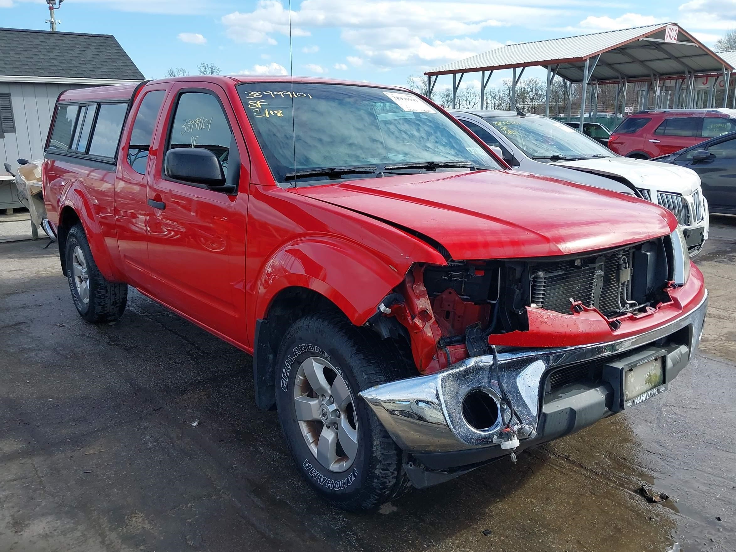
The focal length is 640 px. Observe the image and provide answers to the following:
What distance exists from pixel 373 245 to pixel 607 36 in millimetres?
19642

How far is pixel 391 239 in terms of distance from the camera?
8.12 feet

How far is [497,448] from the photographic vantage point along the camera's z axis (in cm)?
235

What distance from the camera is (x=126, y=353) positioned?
5.05m

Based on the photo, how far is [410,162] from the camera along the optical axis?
12.3 ft

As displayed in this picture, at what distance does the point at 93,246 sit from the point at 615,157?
608 cm

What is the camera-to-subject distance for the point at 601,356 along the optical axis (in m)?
2.60

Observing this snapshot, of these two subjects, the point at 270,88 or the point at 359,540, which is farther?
the point at 270,88

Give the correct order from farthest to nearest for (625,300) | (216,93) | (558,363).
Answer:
(216,93) → (625,300) → (558,363)

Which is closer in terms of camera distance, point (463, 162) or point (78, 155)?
point (463, 162)

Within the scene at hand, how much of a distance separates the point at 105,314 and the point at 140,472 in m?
2.64

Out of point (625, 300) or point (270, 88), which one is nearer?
point (625, 300)

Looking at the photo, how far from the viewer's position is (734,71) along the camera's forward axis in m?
22.3

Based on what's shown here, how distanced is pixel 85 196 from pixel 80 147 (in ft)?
2.06

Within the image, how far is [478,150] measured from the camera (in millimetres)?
4292

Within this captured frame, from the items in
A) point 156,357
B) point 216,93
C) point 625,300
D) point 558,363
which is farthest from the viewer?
point 156,357

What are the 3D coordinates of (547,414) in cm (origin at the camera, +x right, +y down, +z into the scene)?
(68, 53, 244)

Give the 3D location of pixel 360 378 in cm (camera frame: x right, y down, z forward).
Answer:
(-3, 41, 256)

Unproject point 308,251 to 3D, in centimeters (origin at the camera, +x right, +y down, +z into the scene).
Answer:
(-26, -11, 284)

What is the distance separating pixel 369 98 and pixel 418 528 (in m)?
2.55

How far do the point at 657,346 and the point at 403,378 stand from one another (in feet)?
4.06

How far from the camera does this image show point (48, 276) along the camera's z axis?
787 centimetres

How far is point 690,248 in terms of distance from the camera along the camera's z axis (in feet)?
22.7
